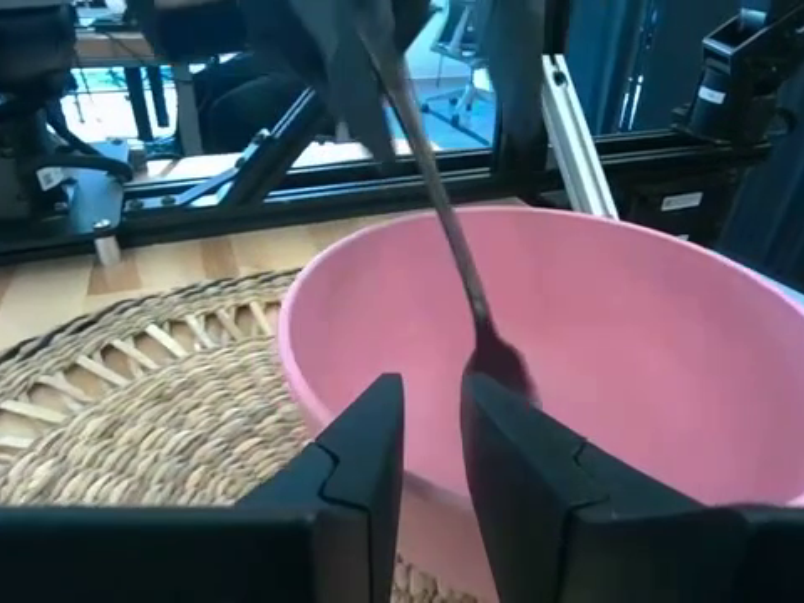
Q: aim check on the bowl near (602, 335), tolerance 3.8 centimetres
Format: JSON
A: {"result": false}
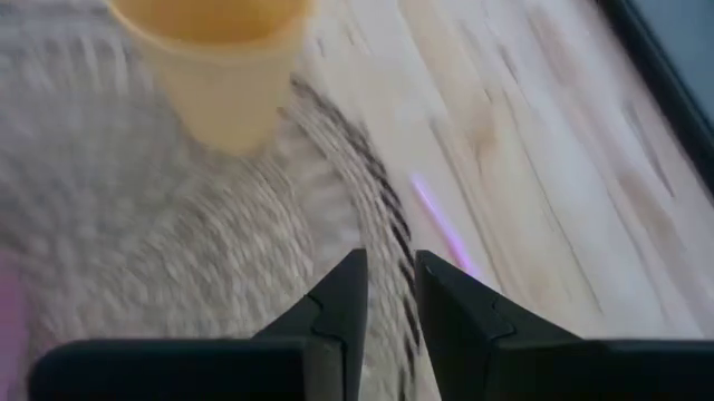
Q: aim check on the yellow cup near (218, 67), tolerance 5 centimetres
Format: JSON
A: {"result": false}
